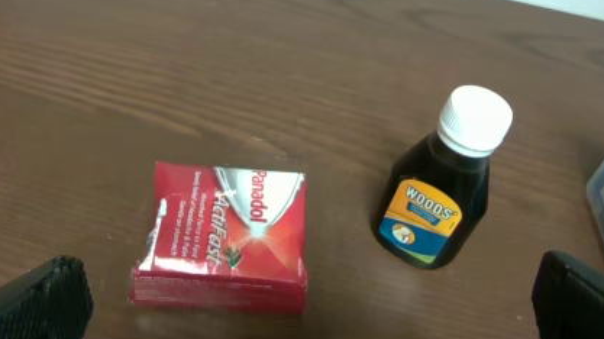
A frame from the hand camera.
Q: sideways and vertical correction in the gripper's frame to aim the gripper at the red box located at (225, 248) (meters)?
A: 0.037 m left, then 0.090 m down
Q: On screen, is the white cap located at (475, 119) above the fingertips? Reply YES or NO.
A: YES
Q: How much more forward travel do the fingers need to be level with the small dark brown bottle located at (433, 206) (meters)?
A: 0.127 m
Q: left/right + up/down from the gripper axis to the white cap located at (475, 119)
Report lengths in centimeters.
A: 8.0 cm right, then 2.5 cm down
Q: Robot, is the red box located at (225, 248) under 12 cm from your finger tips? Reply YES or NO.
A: NO
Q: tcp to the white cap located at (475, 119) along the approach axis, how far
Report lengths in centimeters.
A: 12.0 cm
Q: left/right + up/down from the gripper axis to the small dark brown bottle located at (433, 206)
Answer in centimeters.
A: 7.0 cm right, then 7.9 cm down
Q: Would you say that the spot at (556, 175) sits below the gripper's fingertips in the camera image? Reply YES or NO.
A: NO
